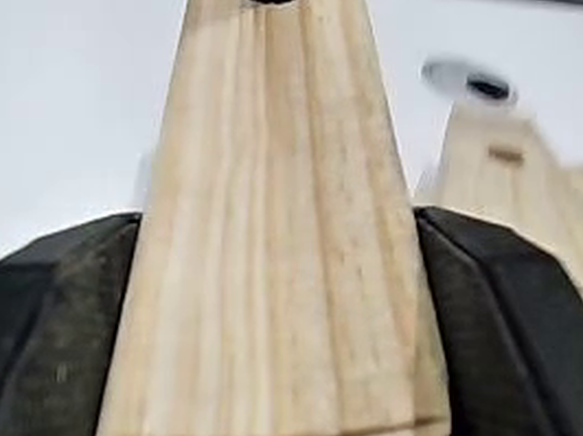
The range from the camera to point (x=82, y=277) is 7.6 centimeters.
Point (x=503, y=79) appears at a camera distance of 40.8 centimeters.
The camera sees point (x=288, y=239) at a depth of 9.2 centimeters.
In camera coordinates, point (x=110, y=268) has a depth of 8.5 centimeters.
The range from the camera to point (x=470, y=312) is 7.3 centimeters.
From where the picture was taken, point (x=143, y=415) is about 7.1 centimeters away.
